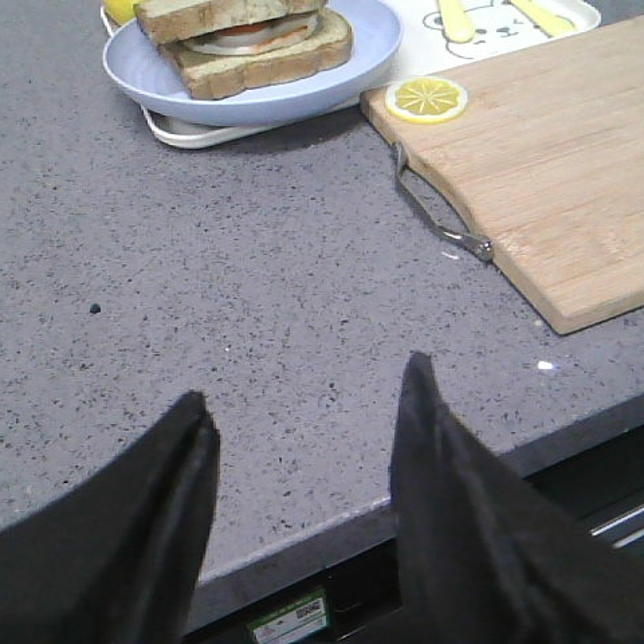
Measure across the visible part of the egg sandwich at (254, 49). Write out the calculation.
Actual size ≈ 14.8 cm
Endpoints: (158, 49), (350, 49)
Size in pixels = 350 - 158 = 192 px
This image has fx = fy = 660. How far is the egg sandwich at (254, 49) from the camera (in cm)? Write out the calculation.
Distance from the camera = focal length * actual size / size in pixels = 660 * 14.8 / 192 = 50.9 cm
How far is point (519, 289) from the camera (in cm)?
35.3
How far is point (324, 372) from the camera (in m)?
0.330
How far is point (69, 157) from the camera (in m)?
0.472
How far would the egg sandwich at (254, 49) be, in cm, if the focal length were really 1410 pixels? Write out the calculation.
Distance from the camera = focal length * actual size / size in pixels = 1410 * 14.8 / 192 = 108.7 cm
